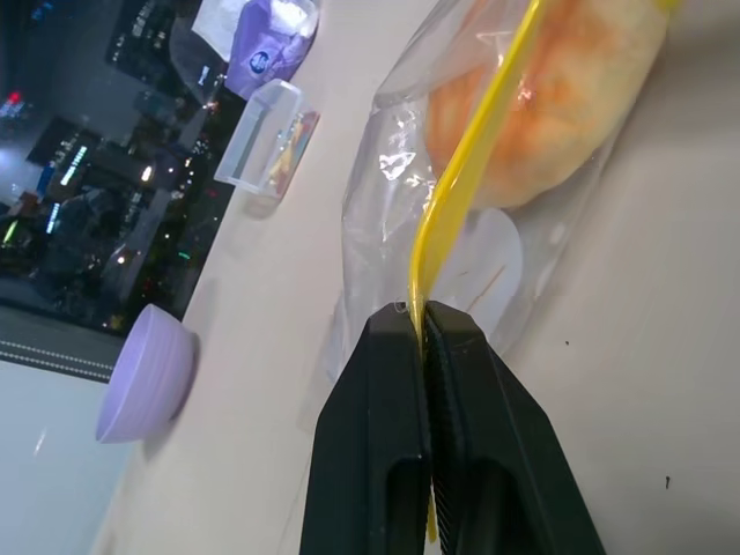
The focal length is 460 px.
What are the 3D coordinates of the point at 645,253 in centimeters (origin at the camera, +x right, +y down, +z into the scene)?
(7.4, -0.7, 12.3)

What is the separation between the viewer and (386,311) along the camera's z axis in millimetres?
88

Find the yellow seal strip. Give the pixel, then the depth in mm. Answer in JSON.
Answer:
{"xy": [468, 175], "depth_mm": 105}

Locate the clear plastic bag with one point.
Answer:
[386, 184]

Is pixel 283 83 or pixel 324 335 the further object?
pixel 283 83

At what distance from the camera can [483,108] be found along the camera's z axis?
0.093 meters

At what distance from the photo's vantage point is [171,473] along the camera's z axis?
42.6cm

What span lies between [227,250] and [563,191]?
486mm

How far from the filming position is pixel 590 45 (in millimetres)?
129

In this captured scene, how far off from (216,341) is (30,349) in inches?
19.79

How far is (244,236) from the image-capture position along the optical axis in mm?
522

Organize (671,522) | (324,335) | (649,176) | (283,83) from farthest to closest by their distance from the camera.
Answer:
(283,83) > (324,335) > (649,176) > (671,522)

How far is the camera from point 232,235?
57.2 centimetres

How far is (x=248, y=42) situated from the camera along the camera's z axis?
556mm

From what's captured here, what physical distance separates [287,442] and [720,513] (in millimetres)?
205

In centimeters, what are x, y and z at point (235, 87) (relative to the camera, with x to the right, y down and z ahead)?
(-17.1, -24.7, 57.9)

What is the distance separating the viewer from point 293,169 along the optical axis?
1.434 ft

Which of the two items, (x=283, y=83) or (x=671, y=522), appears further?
(x=283, y=83)

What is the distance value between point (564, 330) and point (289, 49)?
554 millimetres
